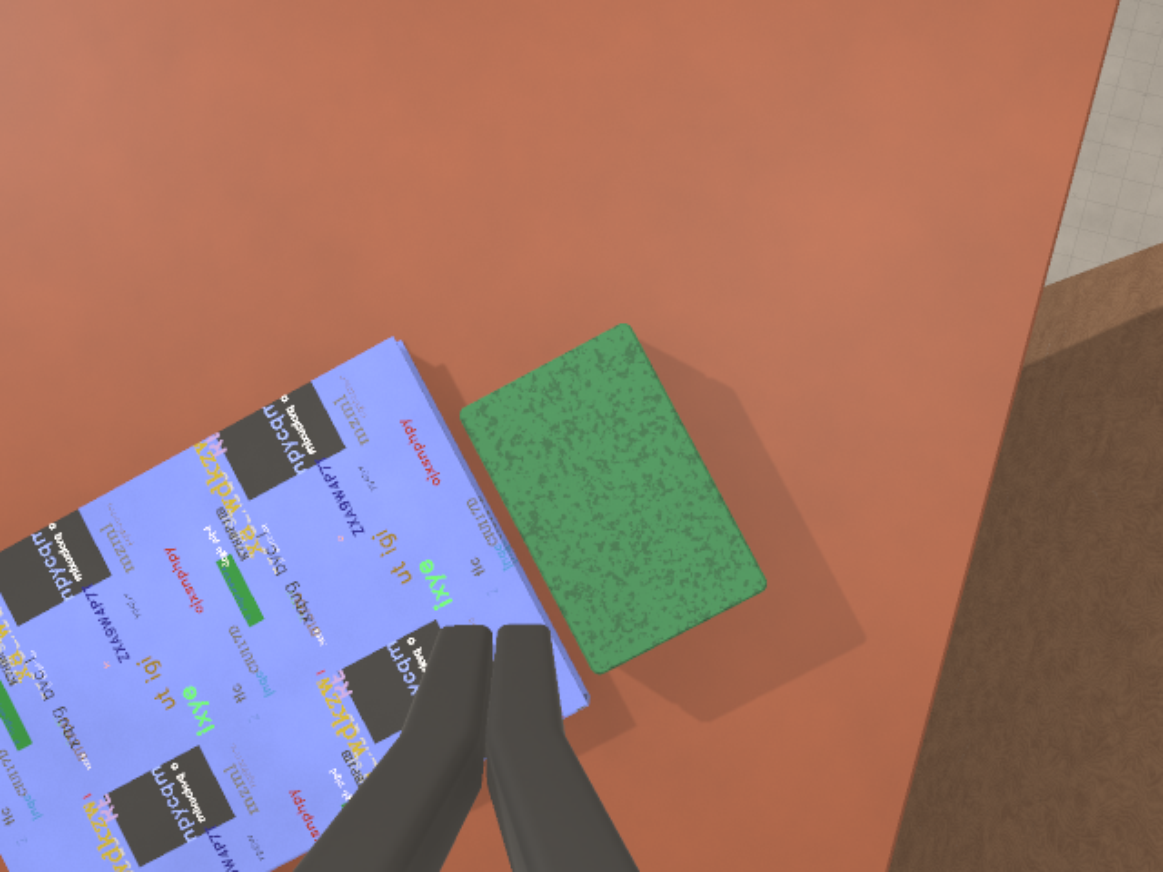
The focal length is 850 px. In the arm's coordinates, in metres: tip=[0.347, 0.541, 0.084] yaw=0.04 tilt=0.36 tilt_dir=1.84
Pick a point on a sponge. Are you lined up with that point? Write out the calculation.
Sponge: at (613, 498)
Where the gripper would land: (571, 533)
Error right in the picture ~ 0.014 m
Error up in the picture ~ 0.011 m
Picture right, in the arm's axes = (cos(yaw), sin(yaw)) = (cos(0.04), sin(0.04)) = (0.999, 0.040)
Picture up, in the arm's axes = (-sin(yaw), cos(yaw)) = (-0.040, 0.999)
Move = error right * picture right + error up * picture up = 0.014 * (0.999, 0.040) + 0.011 * (-0.040, 0.999) = (0.014, 0.012) m
Target = tip + move = (0.347, 0.541) + (0.014, 0.012) = (0.361, 0.553) m
Length of the move = sqrt(0.014**2 + 0.012**2) = 0.018 m
Lined up (within 0.02 m)? 0.018 < 0.02, so yes
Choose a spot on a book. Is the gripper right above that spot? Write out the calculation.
Book: at (244, 631)
Where the gripper would land: (571, 533)
Error right in the picture ~ -0.125 m
Error up in the picture ~ -0.038 m
Picture right, in the arm's axes = (cos(yaw), sin(yaw)) = (cos(0.04), sin(0.04)) = (0.999, 0.040)
Picture up, in the arm's axes = (-sin(yaw), cos(yaw)) = (-0.040, 0.999)
Move = error right * picture right + error up * picture up = -0.125 * (0.999, 0.040) + (-0.038) * (-0.040, 0.999) = (-0.123, -0.043) m
Target = tip + move = (0.347, 0.541) + (-0.123, -0.043) = (0.224, 0.498) m
Length of the move = sqrt((-0.123)**2 + (-0.043)**2) = 0.130 m
Lined up (within 0.02 m)? 0.130 >= 0.02, so no
